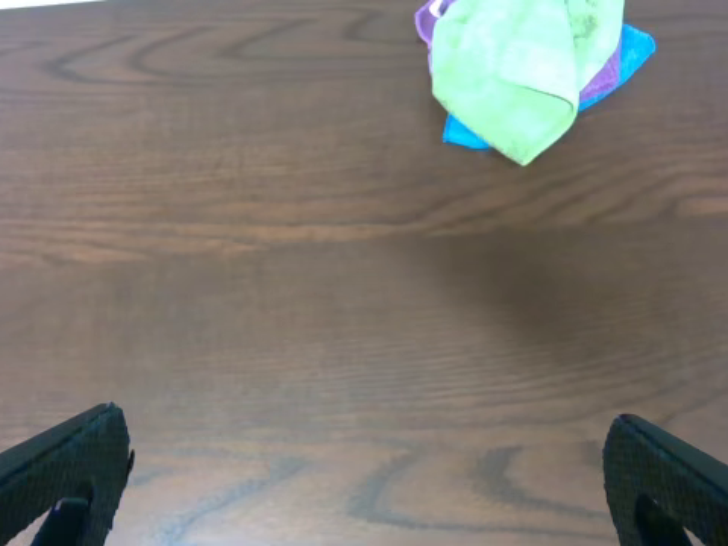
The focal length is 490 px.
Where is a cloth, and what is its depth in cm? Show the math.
Location: (516, 47)
Edges: (433, 82), (587, 82)
Span in the image = 587 - 433 = 154 px
Real span: about 13.6 cm
Depth = focal length * real span / span in the image = 490 * 13.6 / 154 = 43.3 cm
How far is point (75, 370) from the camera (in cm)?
40.0
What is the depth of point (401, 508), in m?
0.350
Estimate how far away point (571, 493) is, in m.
0.348
